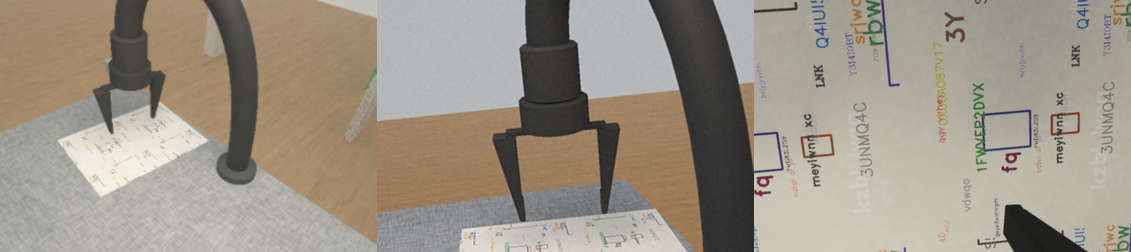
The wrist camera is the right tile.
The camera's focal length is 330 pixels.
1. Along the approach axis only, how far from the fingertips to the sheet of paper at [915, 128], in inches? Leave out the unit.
2.1
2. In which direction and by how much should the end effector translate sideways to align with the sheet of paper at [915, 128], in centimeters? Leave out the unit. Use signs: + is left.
-1.8
